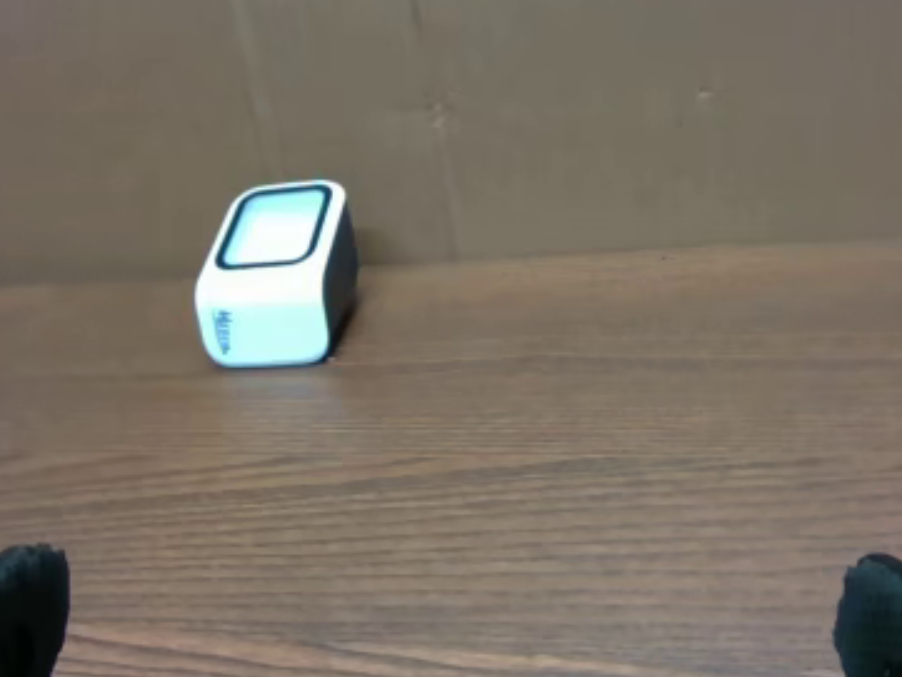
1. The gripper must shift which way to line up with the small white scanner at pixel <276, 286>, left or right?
left
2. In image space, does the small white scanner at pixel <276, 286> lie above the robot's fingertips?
yes
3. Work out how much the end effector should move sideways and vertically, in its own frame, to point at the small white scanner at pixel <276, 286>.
left by 0.116 m / down by 0.138 m
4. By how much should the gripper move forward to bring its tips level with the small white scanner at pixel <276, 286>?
0.398 m
